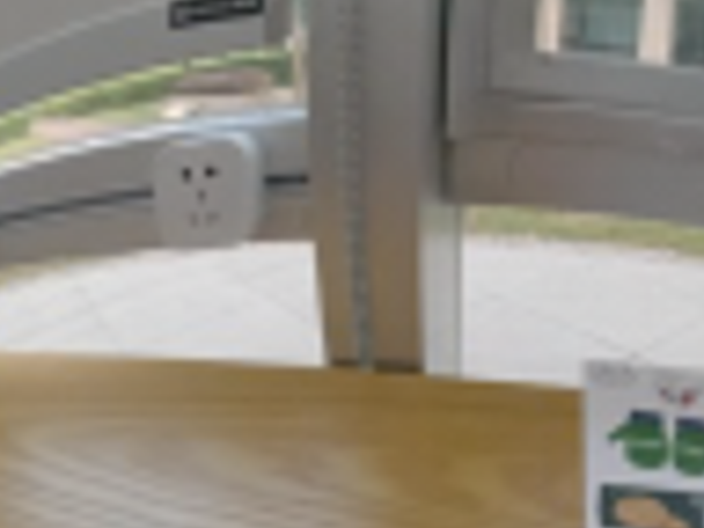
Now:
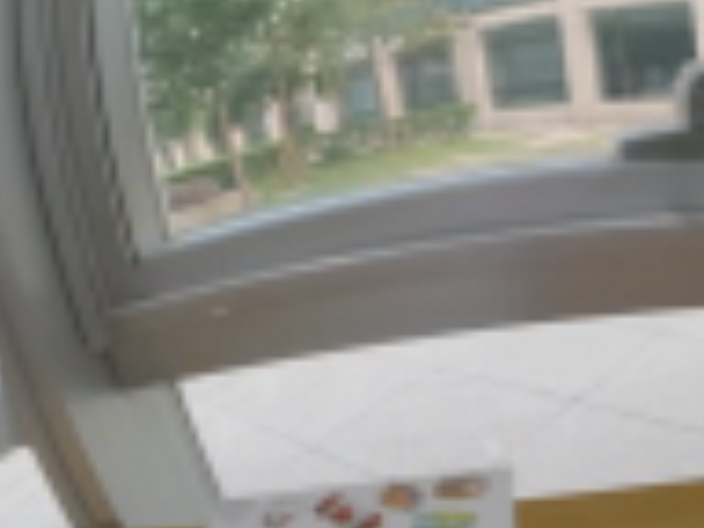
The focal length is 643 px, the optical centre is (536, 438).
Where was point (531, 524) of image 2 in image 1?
out of view
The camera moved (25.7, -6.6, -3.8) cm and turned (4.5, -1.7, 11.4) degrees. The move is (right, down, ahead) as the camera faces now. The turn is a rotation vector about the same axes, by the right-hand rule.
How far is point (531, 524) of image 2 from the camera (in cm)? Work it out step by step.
Match in image 1: out of view, so can't triangulate
Depth ~ 36.8 cm
